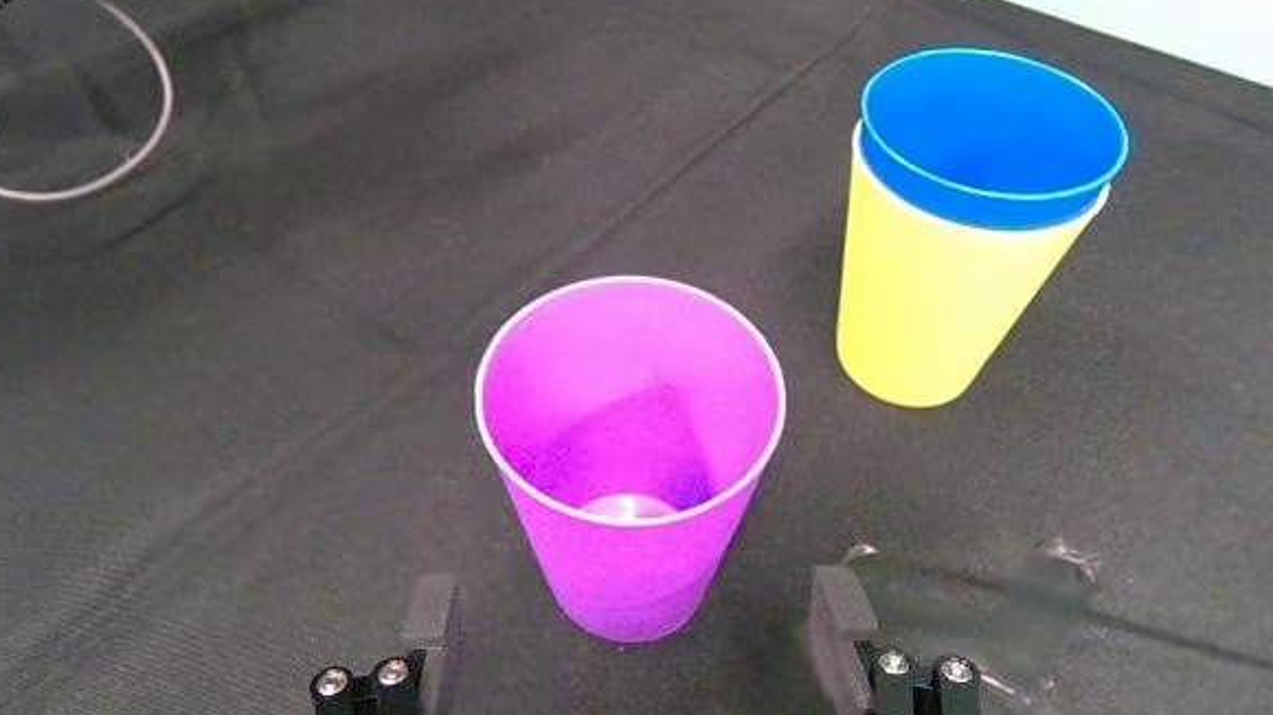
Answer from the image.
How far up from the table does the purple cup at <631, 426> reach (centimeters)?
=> about 8.3 cm
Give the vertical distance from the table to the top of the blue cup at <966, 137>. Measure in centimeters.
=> about 9.4 cm
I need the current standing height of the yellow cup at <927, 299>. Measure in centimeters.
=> about 8.0 cm
